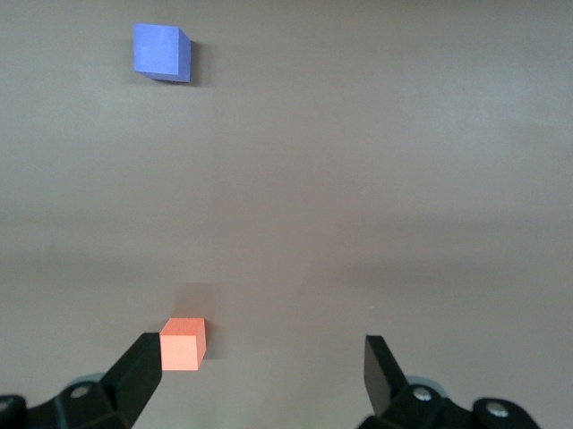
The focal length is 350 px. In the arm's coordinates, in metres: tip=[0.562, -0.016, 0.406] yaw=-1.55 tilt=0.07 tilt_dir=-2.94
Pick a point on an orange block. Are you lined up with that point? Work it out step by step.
Orange block: pixel (182, 337)
Going straight down, the gripper lands at: (276, 207)
Error right in the picture ≈ -0.152 m
Error up in the picture ≈ -0.198 m
Picture right, in the arm's axes = (cos(yaw), sin(yaw)) = (cos(-1.55), sin(-1.55)) = (0.021, -1.000)
Picture up, in the arm's axes = (-sin(yaw), cos(yaw)) = (1.000, 0.021)
Move = error right * picture right + error up * picture up = -0.152 * (0.021, -1.000) + (-0.198) * (1.000, 0.021) = (-0.201, 0.148) m
New position = tip + move = (0.562, -0.016) + (-0.201, 0.148) = (0.361, 0.132) m
Distance to move = sqrt((-0.201)^2 + 0.148^2) = 0.250 m
Lined up (within 0.02 m)? 0.250 >= 0.02, so no
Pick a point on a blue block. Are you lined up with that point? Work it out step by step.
Blue block: pixel (162, 46)
Going straight down, the gripper lands at: (276, 207)
Error right in the picture ≈ -0.146 m
Error up in the picture ≈ 0.228 m
Picture right, in the arm's axes = (cos(yaw), sin(yaw)) = (cos(-1.55), sin(-1.55)) = (0.021, -1.000)
Picture up, in the arm's axes = (-sin(yaw), cos(yaw)) = (1.000, 0.021)
Move = error right * picture right + error up * picture up = -0.146 * (0.021, -1.000) + 0.228 * (1.000, 0.021) = (0.225, 0.151) m
New position = tip + move = (0.562, -0.016) + (0.225, 0.151) = (0.787, 0.135) m
Distance to move = sqrt(0.225^2 + 0.151^2) = 0.271 m
Lined up (within 0.02 m)? 0.271 >= 0.02, so no
